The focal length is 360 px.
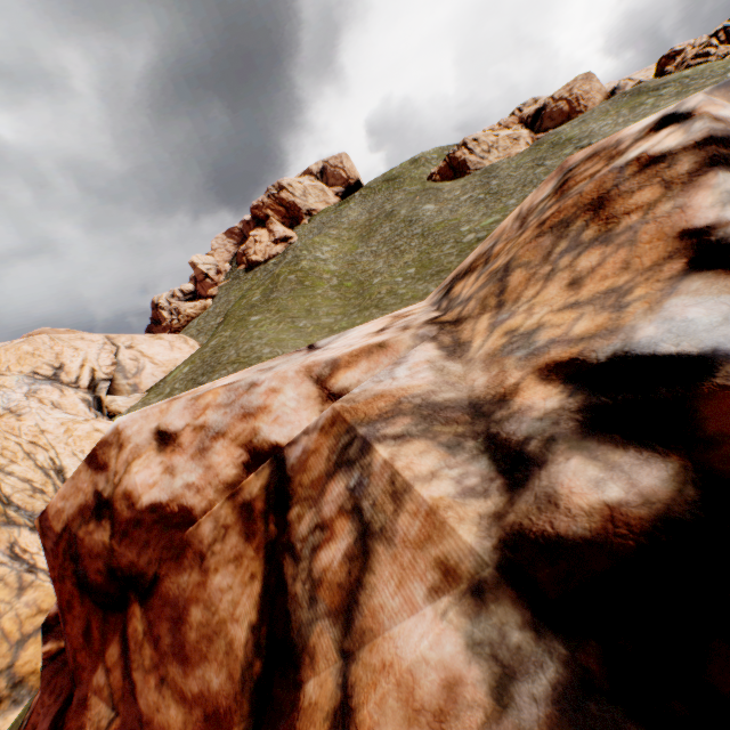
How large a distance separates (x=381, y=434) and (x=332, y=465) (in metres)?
0.51

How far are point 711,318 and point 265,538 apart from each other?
11.5 ft

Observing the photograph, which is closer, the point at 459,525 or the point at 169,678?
the point at 459,525

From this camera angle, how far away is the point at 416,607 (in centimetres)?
210

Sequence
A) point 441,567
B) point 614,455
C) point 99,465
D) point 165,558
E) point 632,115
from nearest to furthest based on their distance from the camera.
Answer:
point 614,455 → point 441,567 → point 165,558 → point 99,465 → point 632,115

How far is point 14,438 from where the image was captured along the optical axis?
17.0 metres

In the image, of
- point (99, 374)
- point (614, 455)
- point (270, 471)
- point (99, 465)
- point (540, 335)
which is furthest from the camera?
point (99, 374)

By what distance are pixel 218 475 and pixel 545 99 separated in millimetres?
68773

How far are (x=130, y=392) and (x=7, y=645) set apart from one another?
73.2ft

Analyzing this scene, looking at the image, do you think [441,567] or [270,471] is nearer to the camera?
[441,567]

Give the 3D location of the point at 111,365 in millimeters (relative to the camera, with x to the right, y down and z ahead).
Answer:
(-20294, 46, 29188)

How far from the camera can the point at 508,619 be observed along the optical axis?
1.79 metres

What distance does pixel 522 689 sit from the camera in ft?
5.53

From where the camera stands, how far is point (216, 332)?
120 ft

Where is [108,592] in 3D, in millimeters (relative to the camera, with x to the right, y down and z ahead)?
(-3064, 2723, 4367)

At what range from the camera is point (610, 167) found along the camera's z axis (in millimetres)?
3592

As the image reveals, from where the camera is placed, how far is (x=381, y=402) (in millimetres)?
3086

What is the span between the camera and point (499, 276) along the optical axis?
12.9ft

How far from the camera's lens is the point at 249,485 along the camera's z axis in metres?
3.48

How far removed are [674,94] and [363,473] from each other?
48360mm

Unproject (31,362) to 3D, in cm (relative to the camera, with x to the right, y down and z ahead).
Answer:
(-2247, -19, 2458)

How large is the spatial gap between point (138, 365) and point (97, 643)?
3264 centimetres

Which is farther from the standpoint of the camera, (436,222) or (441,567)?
(436,222)
